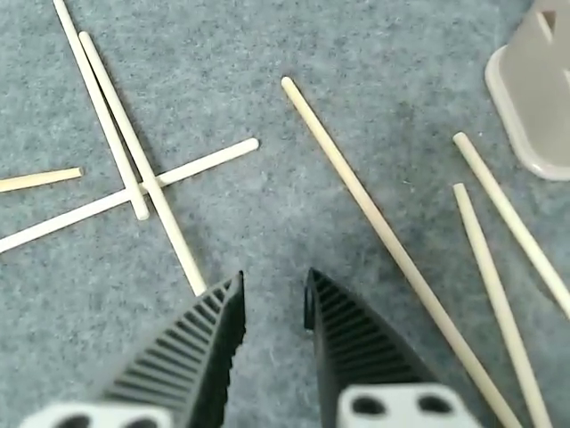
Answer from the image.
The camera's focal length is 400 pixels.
> Depth estimate for the long chopstick at (375, 222), please.
A: 179.0 centimetres
B: 81.9 centimetres
C: 37.4 centimetres
D: 17.1 centimetres
D
> Estimate how far the basket at (534, 98) lies from the surface at (85, 356) in the physical scene.
A: 21.4 centimetres
B: 45.1 centimetres
A
> Give me the depth of the basket at (534, 98).
A: 25.1 centimetres
B: 16.3 centimetres
B
> the surface at (85, 356) further than 20 centimetres from cam
A: No
B: Yes
A
> Are the camera and the surface at (342, 298) separated by more than 5 centimetres?
A: No
B: Yes
B
> what depth is the surface at (402, 23) at
A: 10.0 centimetres
B: 20.3 centimetres
B
